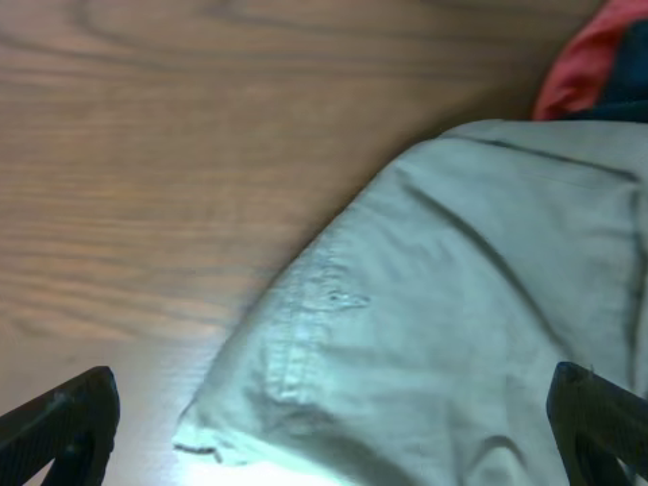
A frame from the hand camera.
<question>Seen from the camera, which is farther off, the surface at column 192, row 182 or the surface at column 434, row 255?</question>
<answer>the surface at column 192, row 182</answer>
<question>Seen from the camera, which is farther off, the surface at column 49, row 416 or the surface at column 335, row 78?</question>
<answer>the surface at column 335, row 78</answer>
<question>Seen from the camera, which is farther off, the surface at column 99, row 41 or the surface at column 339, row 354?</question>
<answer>the surface at column 99, row 41</answer>
